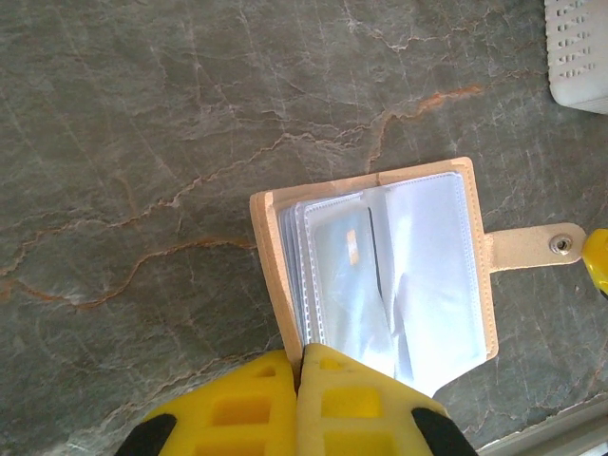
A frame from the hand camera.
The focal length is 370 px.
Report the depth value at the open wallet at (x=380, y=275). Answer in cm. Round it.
15cm or so.
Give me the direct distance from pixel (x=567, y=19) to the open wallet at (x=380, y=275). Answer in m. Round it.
Looks like 0.20m.
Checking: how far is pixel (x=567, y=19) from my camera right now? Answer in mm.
219mm from the camera.
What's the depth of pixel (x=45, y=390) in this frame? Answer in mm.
It's roughly 102mm from the lens.
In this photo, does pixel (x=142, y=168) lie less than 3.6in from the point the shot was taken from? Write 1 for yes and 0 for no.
0
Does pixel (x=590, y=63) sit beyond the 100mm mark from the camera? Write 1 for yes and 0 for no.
1
